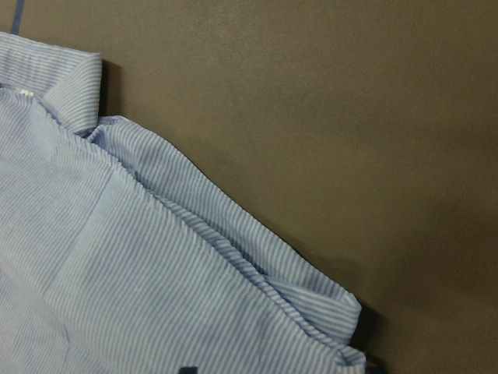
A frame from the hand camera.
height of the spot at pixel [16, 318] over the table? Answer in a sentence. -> It's 2.2 centimeters up.
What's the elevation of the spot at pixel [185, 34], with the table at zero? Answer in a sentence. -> It's 0.0 centimeters up.
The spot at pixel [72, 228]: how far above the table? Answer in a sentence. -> Its height is 3.2 centimeters.
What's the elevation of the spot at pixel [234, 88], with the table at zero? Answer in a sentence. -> It's 0.0 centimeters up.
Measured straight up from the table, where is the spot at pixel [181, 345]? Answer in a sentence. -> Its height is 3.4 centimeters.
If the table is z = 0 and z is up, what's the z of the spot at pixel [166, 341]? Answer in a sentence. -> It's 3.6 centimeters up.
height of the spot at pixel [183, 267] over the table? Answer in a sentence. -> It's 2.6 centimeters up.
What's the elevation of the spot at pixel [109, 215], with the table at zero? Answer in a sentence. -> Its height is 2.8 centimeters.
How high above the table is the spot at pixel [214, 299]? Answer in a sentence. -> Its height is 2.6 centimeters.
